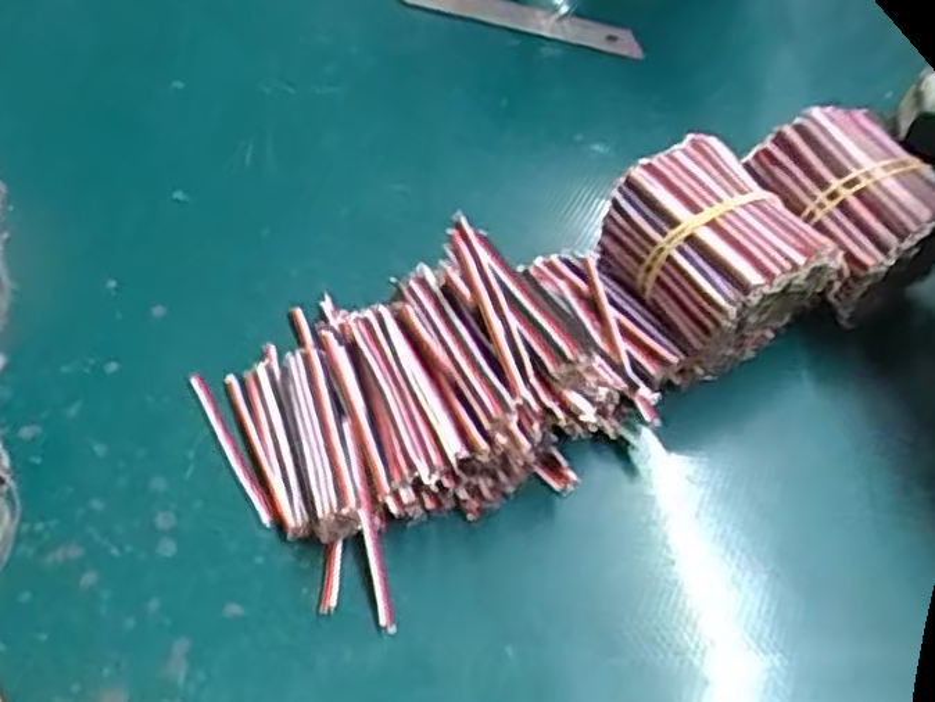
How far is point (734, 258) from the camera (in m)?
0.236
